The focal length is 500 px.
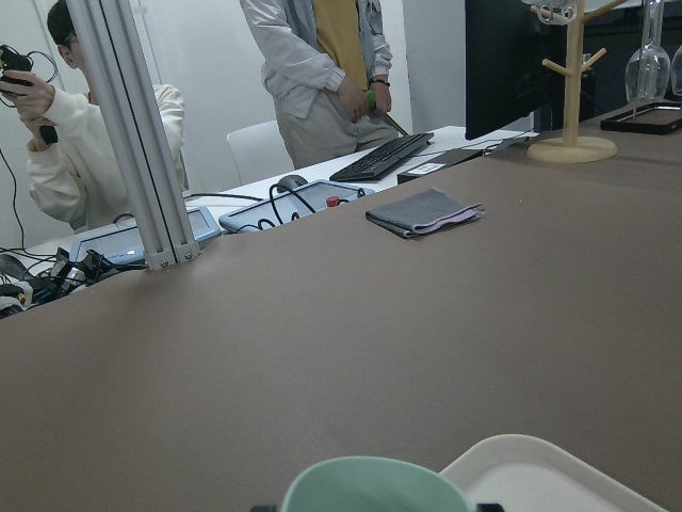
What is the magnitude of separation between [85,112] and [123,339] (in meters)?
0.996

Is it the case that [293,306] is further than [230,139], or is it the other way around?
[230,139]

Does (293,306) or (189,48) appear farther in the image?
(189,48)

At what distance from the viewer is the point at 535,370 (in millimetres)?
372

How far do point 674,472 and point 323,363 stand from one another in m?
0.249

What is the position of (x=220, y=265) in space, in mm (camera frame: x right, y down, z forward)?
(-158, 8, 645)

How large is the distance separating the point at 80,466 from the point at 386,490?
0.264 meters

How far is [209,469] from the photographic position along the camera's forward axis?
32.8 centimetres

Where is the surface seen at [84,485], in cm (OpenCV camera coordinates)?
(-17.2, 15.2, 33.0)

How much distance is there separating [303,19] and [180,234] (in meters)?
1.223

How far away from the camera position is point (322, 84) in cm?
163.9

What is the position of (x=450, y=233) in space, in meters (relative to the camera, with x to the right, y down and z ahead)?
(0.140, -0.033, 0.639)

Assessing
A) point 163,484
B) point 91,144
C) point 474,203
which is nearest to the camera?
point 163,484

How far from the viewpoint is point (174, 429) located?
0.369 meters

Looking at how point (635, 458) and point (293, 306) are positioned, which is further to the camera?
point (293, 306)

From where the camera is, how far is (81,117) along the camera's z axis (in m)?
1.261

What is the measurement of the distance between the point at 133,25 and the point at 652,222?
2.106ft

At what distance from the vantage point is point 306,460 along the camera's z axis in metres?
0.324

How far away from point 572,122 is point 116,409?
833mm

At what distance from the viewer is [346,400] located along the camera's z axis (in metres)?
0.372

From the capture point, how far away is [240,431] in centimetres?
35.7

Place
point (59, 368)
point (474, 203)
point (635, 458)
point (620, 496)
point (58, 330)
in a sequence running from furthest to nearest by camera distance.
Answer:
1. point (474, 203)
2. point (58, 330)
3. point (59, 368)
4. point (635, 458)
5. point (620, 496)

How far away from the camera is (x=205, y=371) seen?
431 mm
